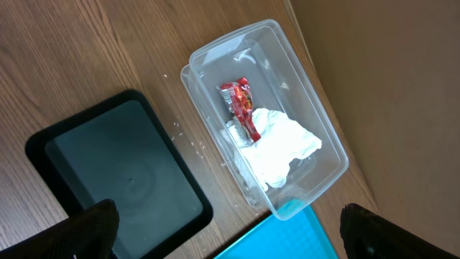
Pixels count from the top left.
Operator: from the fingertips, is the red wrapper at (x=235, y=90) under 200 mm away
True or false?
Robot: False.
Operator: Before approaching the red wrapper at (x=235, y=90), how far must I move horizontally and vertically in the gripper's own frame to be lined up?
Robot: Right by 8 mm, then down by 64 mm.
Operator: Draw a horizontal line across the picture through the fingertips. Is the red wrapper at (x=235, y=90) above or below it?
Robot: Above.
